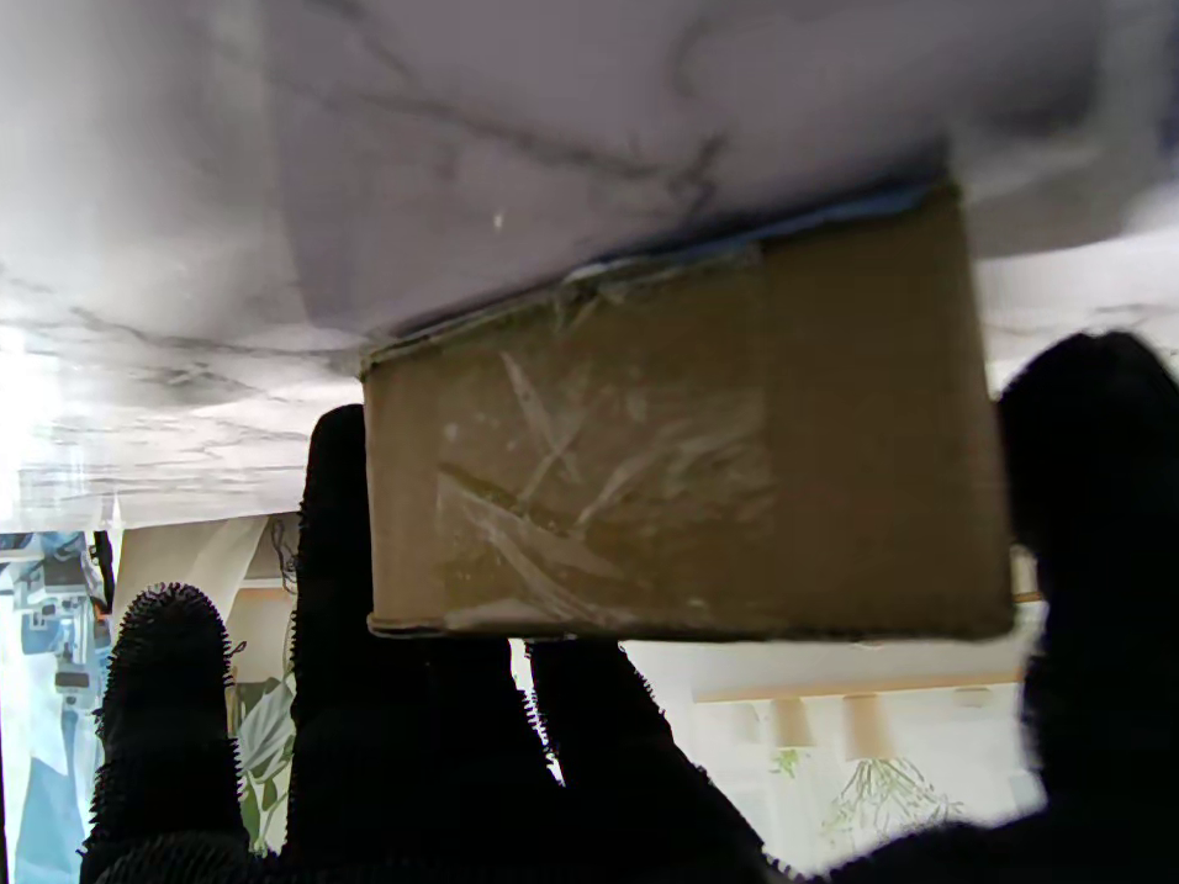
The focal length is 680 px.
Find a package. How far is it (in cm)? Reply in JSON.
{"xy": [683, 445], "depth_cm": 6.9}
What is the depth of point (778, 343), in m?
0.064
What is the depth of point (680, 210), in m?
0.068
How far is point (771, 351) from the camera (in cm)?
6.5
